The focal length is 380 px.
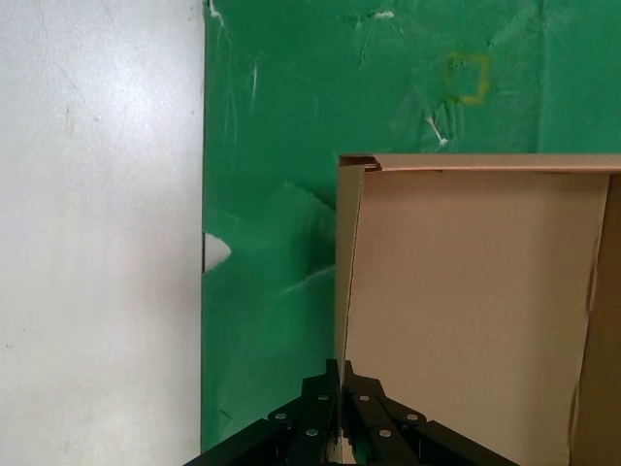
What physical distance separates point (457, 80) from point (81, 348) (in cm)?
31.7

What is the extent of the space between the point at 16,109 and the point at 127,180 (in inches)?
2.58

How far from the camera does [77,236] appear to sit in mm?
220

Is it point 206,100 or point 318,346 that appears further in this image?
point 318,346

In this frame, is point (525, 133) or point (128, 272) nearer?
point (128, 272)

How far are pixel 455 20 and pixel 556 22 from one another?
101 mm

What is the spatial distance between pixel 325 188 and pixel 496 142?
15.1 cm

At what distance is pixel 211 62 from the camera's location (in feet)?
0.76

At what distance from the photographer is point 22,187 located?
0.686 feet

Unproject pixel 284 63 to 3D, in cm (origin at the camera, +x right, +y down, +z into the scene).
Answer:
(-1.8, -11.1, 24.5)

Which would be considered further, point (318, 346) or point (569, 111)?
point (569, 111)

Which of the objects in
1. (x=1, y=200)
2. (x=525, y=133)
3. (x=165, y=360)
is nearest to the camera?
(x=1, y=200)

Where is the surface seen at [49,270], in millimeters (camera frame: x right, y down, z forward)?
(-152, 20, 217)

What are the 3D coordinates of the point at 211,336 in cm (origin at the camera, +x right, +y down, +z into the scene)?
(-6.7, 6.7, 25.1)

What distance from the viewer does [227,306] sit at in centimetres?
25.2

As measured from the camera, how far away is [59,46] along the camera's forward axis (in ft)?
0.68

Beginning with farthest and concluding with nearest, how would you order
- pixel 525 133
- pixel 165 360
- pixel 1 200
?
pixel 525 133
pixel 165 360
pixel 1 200

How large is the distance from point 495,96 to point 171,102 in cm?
24.3

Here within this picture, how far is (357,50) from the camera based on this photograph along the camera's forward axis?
0.26 m

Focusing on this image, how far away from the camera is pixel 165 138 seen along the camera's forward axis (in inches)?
9.01

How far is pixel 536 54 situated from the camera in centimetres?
30.8

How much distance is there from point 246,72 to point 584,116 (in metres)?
0.30

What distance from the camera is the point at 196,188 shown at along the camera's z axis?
9.36 inches
